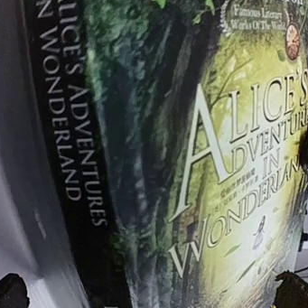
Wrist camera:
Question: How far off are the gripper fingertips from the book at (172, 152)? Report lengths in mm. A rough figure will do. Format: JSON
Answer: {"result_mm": 49}

